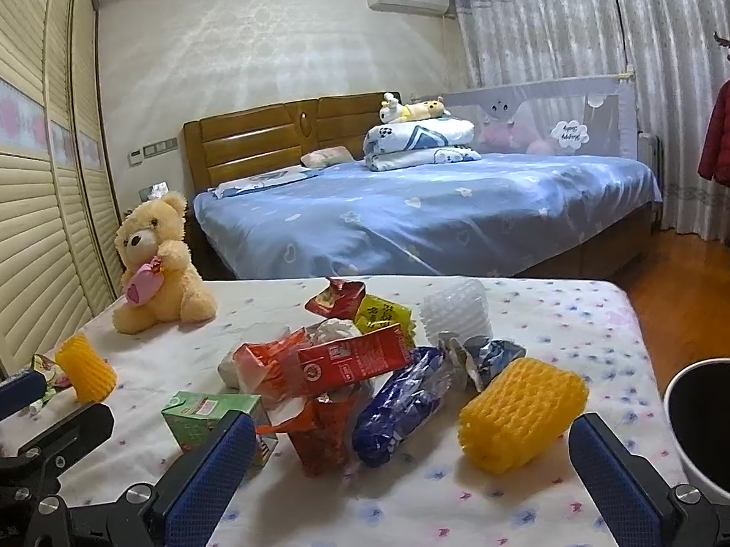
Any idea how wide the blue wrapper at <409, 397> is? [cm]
That'd be about 4 cm.
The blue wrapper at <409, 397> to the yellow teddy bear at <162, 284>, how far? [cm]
I get 45 cm.
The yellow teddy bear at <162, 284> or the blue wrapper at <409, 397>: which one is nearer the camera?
That would be the blue wrapper.
